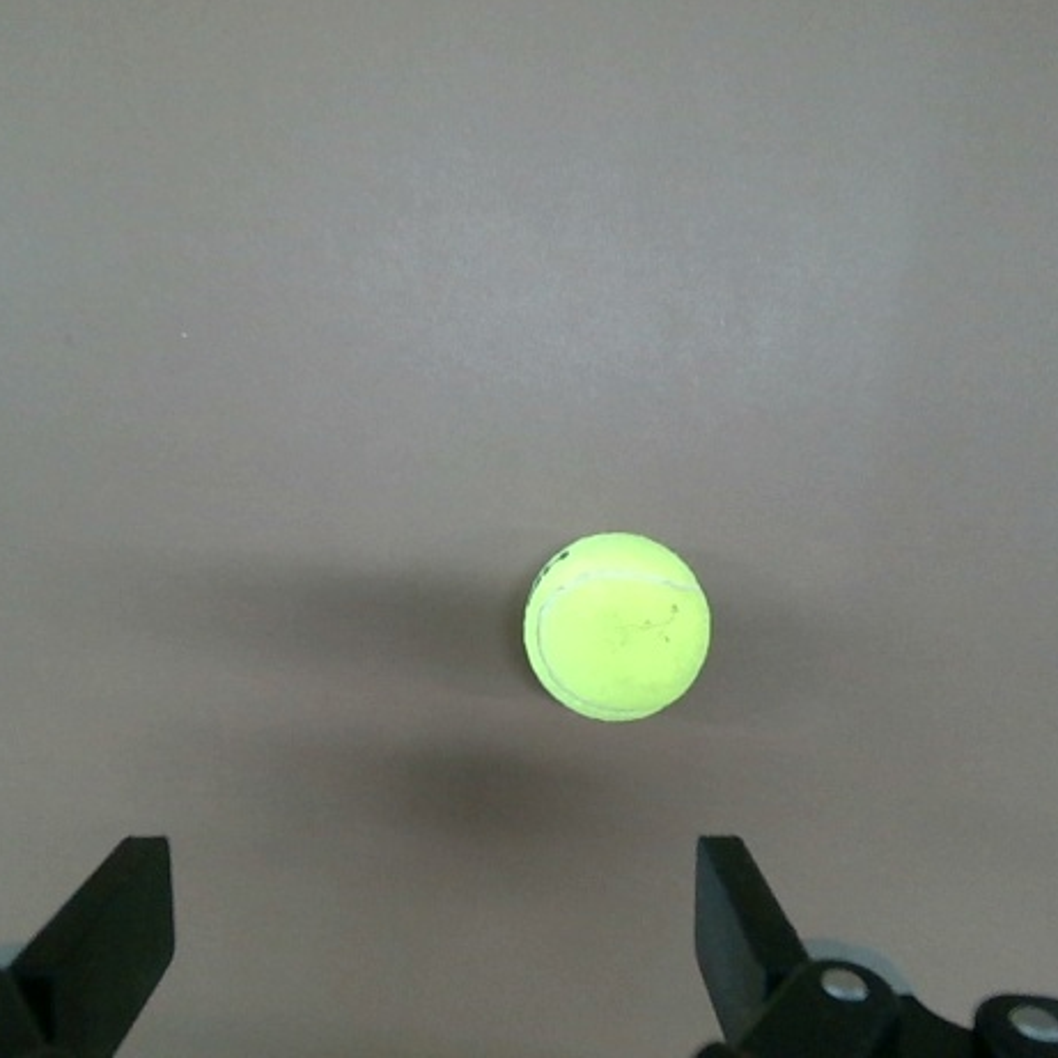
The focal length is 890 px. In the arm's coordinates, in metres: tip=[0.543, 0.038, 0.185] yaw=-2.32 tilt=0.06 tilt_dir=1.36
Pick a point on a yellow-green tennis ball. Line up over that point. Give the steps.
Yellow-green tennis ball: at (616, 627)
Spot straight below the gripper: (493, 619)
Error right in the picture ≈ 0.044 m
Error up in the picture ≈ 0.008 m
Picture right, in the arm's axes = (cos(yaw), sin(yaw)) = (cos(-2.32), sin(-2.32)) = (-0.681, -0.732)
Picture up, in the arm's axes = (-sin(yaw), cos(yaw)) = (0.732, -0.681)
Move = error right × picture right + error up × picture up = 0.044 × (-0.681, -0.732) + 0.008 × (0.732, -0.681) = (-0.024, -0.038) m
New position = tip + move = (0.543, 0.038) + (-0.024, -0.038) = (0.519, 0.000) m
Distance to move = √((-0.024)² + (-0.038)²) = 0.045 m
Lined up to begin with (within 0.02 m)? 0.045 ≥ 0.02, so no
